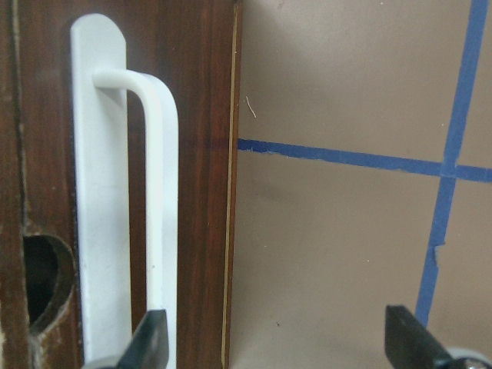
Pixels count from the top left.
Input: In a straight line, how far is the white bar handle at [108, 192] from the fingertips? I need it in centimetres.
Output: 9.2
